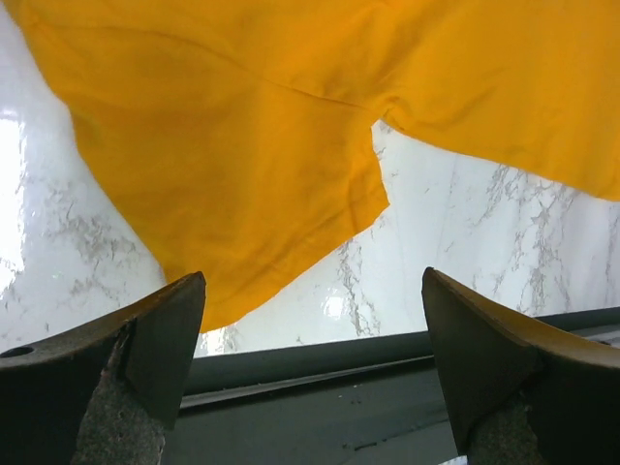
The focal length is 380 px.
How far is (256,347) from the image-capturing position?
0.26 metres

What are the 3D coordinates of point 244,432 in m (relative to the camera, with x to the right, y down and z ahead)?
(-0.051, 0.142, 0.269)

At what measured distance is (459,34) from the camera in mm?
281

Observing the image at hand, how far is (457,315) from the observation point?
0.371 feet

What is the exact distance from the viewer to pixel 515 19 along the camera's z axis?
31.0 cm

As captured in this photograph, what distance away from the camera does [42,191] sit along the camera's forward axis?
0.601 feet

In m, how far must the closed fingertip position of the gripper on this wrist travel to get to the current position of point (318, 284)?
0.13

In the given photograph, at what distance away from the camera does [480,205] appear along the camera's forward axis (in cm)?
34.4

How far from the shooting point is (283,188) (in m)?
0.24

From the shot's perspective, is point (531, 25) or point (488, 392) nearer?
point (488, 392)

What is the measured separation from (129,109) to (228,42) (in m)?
0.06

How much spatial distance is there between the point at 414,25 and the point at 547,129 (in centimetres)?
19.7

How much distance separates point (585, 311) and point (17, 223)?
0.60 meters

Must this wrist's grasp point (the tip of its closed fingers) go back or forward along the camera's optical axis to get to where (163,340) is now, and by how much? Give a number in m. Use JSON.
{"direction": "back", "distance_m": 0.040}

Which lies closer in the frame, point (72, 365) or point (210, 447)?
point (72, 365)

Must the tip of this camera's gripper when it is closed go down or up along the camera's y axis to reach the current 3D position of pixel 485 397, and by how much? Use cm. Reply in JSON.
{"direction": "down", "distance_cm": 2.3}

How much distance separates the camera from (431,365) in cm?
35.9

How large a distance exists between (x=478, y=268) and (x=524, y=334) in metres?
0.30

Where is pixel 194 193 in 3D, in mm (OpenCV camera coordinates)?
(-68, -23, 213)

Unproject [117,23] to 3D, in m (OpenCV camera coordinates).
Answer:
(-0.092, -0.097, 0.174)

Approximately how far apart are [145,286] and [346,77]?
17.5 centimetres

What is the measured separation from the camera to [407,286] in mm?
320

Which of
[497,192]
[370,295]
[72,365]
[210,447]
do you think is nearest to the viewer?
[72,365]

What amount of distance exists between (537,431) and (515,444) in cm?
1.0

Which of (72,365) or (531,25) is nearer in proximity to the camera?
(72,365)

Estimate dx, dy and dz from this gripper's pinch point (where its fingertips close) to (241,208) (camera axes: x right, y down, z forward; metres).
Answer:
(-0.043, -0.034, 0.079)

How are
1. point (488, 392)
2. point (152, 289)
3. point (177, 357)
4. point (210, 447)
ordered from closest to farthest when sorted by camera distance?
1. point (488, 392)
2. point (177, 357)
3. point (152, 289)
4. point (210, 447)
